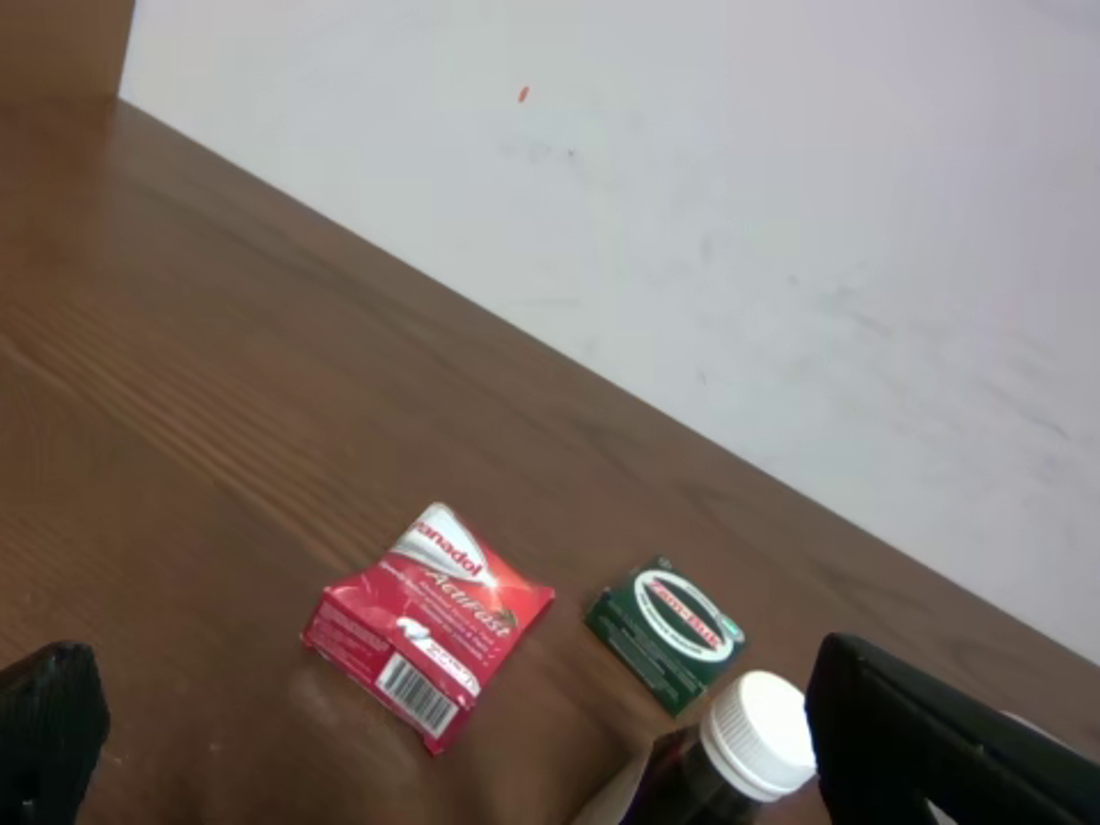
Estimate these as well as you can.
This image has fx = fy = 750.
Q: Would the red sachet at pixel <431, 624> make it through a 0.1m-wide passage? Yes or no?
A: Yes.
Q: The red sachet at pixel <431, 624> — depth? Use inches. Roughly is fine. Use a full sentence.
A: The range from the camera to the red sachet at pixel <431, 624> is 11in.
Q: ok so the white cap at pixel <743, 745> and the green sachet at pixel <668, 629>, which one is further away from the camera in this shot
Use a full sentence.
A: From the camera's viewpoint, the farther of the white cap at pixel <743, 745> and the green sachet at pixel <668, 629> is the green sachet.
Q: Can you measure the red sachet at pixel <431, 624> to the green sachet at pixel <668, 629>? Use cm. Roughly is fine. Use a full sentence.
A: Taking depth into account, the red sachet at pixel <431, 624> and the green sachet at pixel <668, 629> are 14cm apart.
